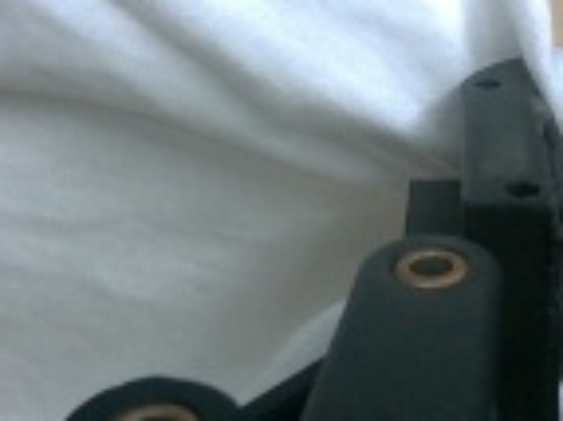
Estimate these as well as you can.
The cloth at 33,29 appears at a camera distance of 13 centimetres.
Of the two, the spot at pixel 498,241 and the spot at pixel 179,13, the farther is the spot at pixel 179,13.
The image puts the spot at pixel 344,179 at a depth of 14 centimetres.
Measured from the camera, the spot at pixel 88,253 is 16 centimetres away.
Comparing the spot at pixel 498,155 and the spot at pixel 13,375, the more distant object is the spot at pixel 13,375.
